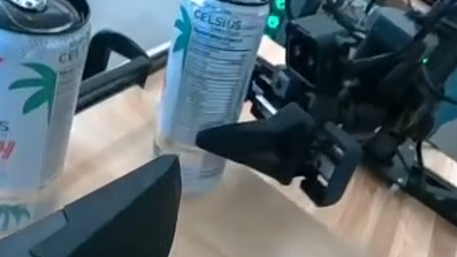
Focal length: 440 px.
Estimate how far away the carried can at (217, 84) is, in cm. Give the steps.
True span: about 5.5 cm
Edges: (165, 71), (246, 92)
Span in the image = sqrt((246 - 165)^2 + (92 - 71)^2) = 84 px
Distance = focal length * true span / span in the image = 440 * 5.5 / 84 = 28.8 cm
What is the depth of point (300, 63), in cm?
36.2
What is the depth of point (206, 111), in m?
0.29
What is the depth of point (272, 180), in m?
0.44
